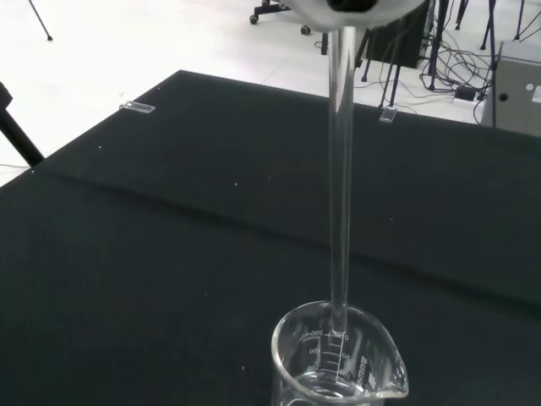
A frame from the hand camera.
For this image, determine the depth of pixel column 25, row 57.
about 270.7 cm

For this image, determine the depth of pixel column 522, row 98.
about 197.1 cm

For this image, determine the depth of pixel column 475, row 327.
about 41.7 cm

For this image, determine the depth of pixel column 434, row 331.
about 41.2 cm

